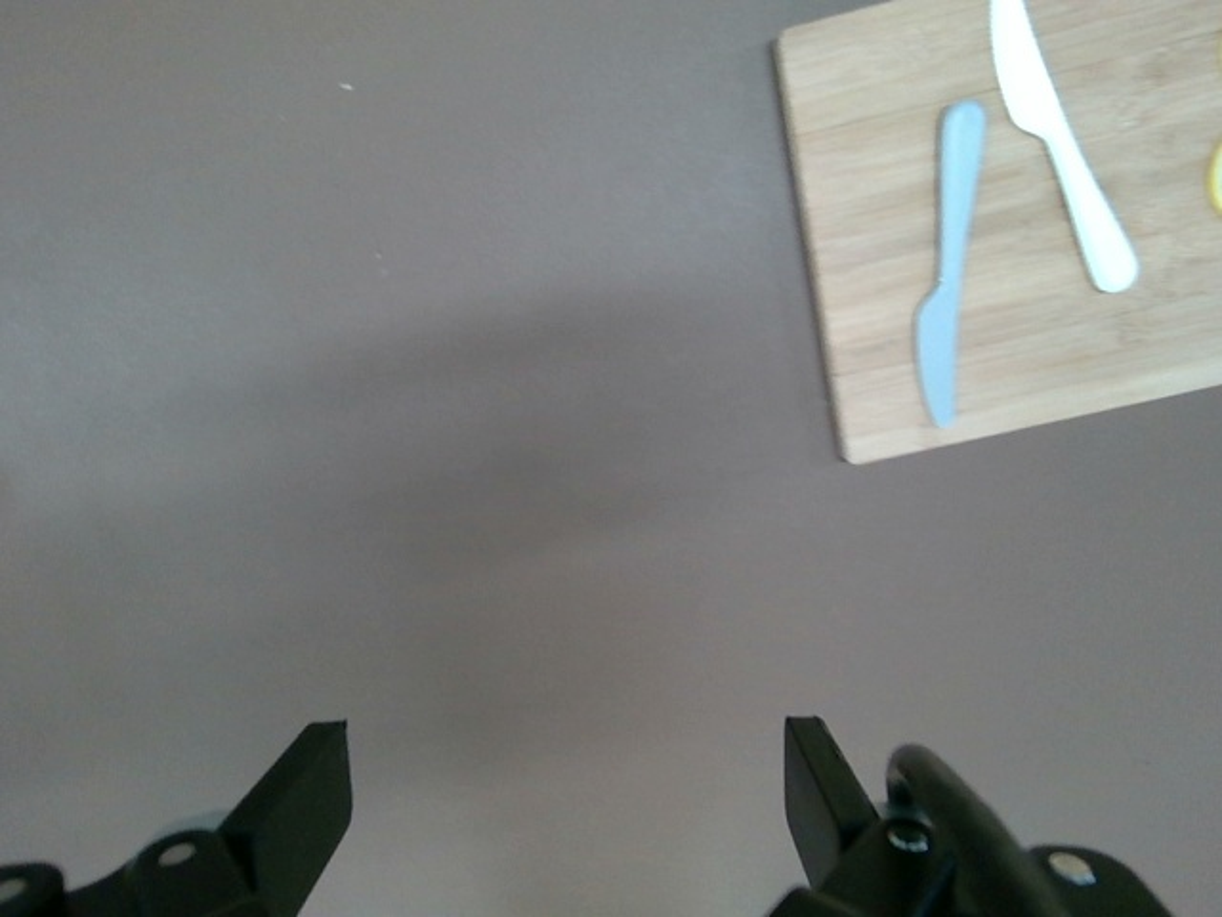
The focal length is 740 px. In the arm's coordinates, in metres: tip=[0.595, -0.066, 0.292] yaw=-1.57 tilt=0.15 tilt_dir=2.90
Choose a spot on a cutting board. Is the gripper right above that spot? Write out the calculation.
Cutting board: pixel (1054, 348)
Spot straight below the gripper: (609, 434)
Gap right in the picture ≈ 0.258 m
Gap up in the picture ≈ 0.051 m
Picture right, in the arm's axes = (cos(yaw), sin(yaw)) = (cos(-1.57), sin(-1.57)) = (0.001, -1.000)
Picture up, in the arm's axes = (-sin(yaw), cos(yaw)) = (1.000, 0.001)
Move = gap right × picture right + gap up × picture up = 0.258 × (0.001, -1.000) + 0.051 × (1.000, 0.001) = (0.051, -0.258) m
Goal = tip + move = (0.595, -0.066) + (0.051, -0.258) = (0.646, -0.324) m
Distance to move = √(0.051² + (-0.258)²) = 0.263 m
Lined up (within 0.02 m)? 0.263 ≥ 0.02, so no
